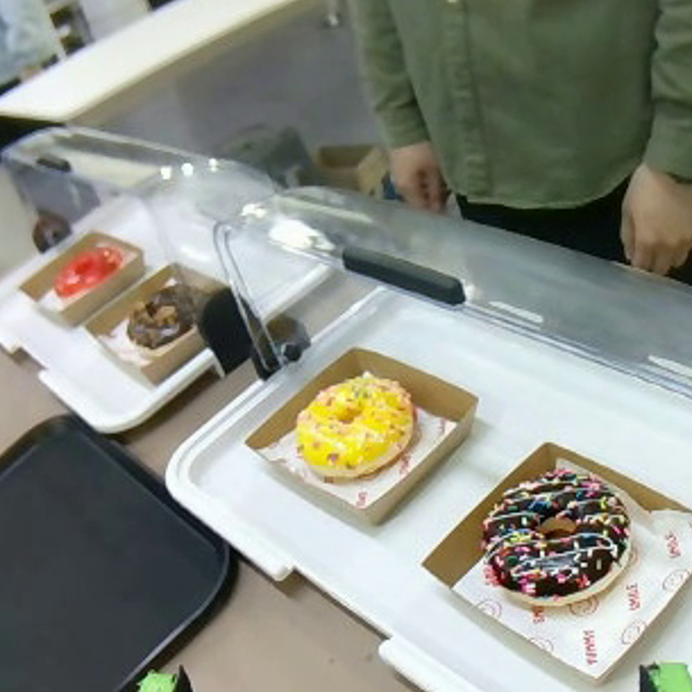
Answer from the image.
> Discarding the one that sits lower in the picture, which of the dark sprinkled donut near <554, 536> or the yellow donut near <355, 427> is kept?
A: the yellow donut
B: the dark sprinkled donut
A
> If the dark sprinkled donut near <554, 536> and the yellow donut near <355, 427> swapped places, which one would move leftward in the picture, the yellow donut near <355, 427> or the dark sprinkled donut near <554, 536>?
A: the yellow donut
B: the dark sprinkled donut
B
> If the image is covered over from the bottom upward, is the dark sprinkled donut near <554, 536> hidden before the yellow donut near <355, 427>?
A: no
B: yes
B
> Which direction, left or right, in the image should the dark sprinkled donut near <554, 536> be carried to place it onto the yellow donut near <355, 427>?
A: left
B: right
A
